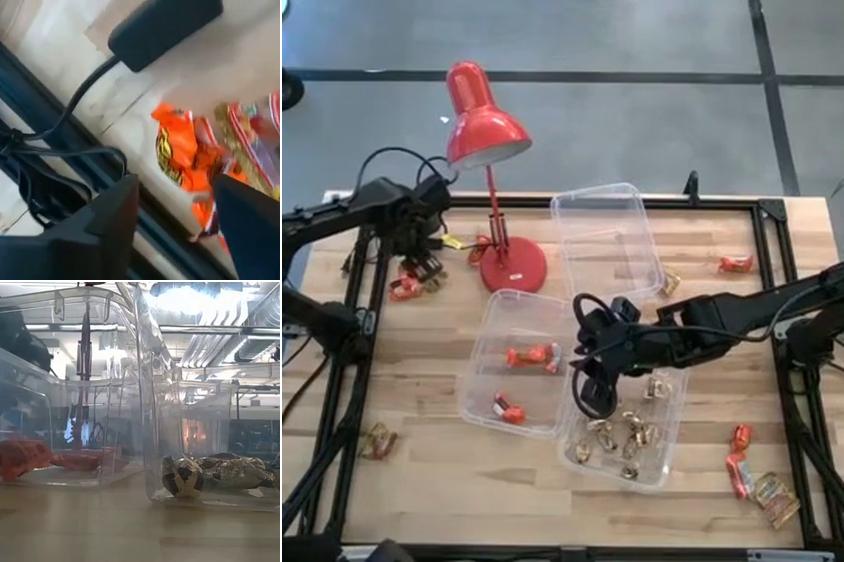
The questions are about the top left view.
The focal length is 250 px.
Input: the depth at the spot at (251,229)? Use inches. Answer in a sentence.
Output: Measured from the camera, the spot at (251,229) is 2.8 in away.
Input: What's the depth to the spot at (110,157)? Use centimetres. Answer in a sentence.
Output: The distance from the camera to the spot at (110,157) is 18.2 cm.
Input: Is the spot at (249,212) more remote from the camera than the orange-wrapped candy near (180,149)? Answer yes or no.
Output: no
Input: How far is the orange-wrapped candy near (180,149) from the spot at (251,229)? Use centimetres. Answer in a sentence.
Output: The distance separating the orange-wrapped candy near (180,149) and the spot at (251,229) is roughly 7.8 cm.
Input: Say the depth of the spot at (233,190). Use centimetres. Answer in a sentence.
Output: Relative to the camera, the spot at (233,190) sits at a depth of 8.5 cm.
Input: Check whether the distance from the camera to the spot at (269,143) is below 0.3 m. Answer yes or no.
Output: yes
